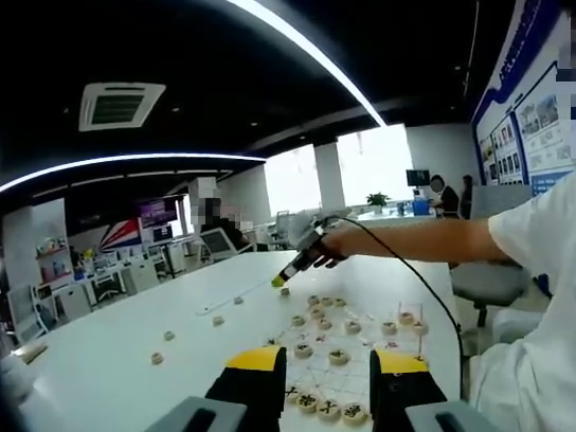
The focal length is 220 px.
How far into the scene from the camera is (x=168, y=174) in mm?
5283

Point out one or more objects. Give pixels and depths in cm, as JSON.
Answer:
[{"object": "chessboard", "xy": [360, 369], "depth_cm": 23.7}]

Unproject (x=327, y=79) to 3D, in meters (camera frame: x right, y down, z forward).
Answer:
(0.499, -2.054, 2.865)

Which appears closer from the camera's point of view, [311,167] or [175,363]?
[175,363]

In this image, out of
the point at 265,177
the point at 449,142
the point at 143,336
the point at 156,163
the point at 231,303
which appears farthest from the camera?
the point at 265,177

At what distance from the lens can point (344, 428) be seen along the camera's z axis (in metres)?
0.145

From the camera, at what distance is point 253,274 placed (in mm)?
866

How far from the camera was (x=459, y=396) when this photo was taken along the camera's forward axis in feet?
0.416

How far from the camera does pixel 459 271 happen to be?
3.130ft

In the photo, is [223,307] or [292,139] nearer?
[223,307]

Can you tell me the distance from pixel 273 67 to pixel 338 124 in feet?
8.394

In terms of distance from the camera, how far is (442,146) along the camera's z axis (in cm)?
369.6

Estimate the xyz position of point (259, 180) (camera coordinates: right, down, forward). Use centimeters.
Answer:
(-80.4, -101.0, 628.8)

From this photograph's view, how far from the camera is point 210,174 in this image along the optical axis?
6.427 meters

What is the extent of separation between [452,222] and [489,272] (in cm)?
90.0

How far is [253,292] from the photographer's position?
65.1 centimetres

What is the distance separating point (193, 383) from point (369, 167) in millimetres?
4931

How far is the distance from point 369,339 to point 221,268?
3.032 feet
